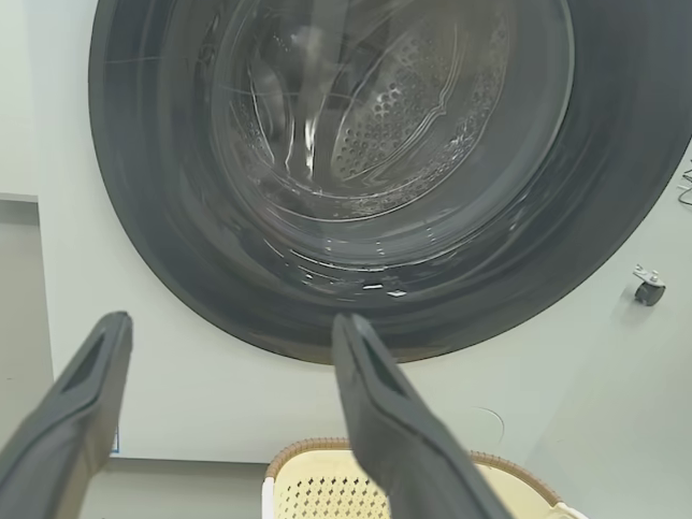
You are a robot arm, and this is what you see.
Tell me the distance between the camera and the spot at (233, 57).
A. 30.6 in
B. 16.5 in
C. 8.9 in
B
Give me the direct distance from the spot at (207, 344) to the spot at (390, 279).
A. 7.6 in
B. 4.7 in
A
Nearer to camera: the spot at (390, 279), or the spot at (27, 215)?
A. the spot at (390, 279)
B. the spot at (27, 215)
A
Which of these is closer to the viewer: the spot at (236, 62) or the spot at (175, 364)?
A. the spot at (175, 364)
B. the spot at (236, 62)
B
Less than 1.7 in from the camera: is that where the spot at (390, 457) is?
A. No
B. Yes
A
